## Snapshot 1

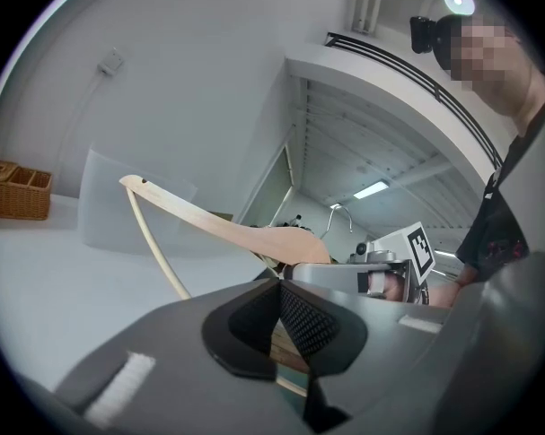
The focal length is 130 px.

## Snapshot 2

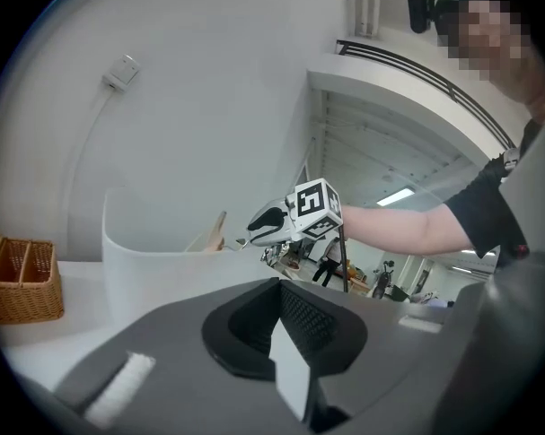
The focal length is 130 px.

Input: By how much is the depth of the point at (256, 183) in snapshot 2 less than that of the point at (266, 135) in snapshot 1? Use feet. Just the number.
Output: 1.4
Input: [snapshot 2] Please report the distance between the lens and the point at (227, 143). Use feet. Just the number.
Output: 2.1
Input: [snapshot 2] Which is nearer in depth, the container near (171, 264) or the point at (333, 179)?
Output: container near (171, 264)
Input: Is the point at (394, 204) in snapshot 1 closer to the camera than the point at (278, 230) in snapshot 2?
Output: No
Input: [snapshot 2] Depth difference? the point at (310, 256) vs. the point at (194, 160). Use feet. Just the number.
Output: 15.4
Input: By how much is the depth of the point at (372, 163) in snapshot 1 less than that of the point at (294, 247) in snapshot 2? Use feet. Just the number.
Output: 9.2
